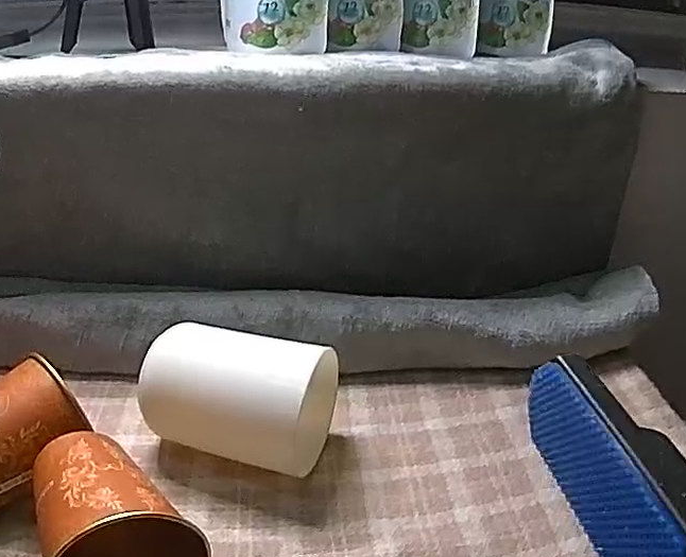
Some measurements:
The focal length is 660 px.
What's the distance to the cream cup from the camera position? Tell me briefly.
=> The camera is 328 mm from the cream cup.
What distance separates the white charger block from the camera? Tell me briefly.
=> This image doesn't seem to have a white charger block in it.
